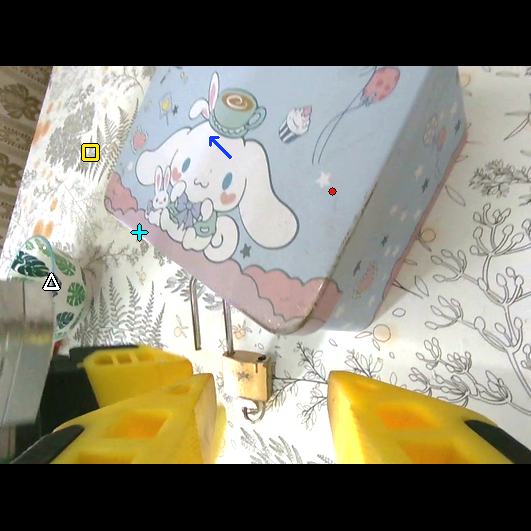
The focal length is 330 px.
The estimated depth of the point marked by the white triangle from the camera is 11.4 in.
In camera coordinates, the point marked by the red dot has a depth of 4.5 in.
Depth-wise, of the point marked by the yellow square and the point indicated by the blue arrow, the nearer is the point indicated by the blue arrow.
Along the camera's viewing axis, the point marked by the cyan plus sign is 7.0 in out.
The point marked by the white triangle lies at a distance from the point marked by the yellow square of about 8.4 in.
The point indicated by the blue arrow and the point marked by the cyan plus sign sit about 2.6 in from each other.
